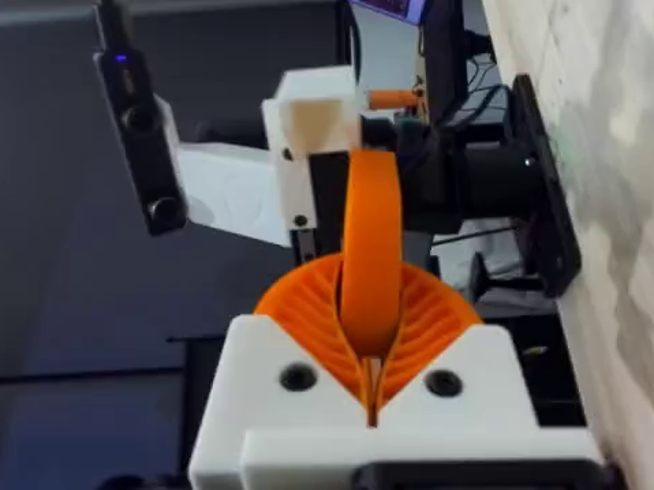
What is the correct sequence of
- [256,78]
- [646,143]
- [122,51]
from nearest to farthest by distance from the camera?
[646,143] < [122,51] < [256,78]

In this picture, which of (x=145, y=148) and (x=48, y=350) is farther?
(x=48, y=350)

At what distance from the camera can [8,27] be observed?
2.41m

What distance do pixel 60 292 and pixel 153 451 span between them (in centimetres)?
70.7

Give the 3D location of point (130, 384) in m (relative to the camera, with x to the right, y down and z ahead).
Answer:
(-0.713, 0.508, 1.879)

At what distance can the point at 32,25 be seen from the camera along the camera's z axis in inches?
94.97

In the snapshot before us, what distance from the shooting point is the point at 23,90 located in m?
2.29

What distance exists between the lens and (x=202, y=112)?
2.21 m

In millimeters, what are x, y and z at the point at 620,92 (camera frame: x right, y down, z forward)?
(162, -85, 264)

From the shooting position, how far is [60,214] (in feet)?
6.87

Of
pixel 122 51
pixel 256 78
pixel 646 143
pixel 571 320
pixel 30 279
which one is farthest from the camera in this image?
pixel 256 78

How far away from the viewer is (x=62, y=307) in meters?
1.98

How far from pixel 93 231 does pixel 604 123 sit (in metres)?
2.09

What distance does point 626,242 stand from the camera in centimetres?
26.8

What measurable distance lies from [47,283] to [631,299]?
2.15 metres

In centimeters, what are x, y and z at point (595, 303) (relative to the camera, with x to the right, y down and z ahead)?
(17.4, 3.8, 31.3)

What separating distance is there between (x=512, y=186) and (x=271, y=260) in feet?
5.48

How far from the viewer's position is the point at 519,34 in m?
0.42

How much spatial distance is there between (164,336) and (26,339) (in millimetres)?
510

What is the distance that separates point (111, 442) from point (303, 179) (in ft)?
6.15

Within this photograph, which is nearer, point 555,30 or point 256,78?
point 555,30

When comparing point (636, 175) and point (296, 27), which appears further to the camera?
point (296, 27)

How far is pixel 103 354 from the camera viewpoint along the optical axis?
6.284 ft
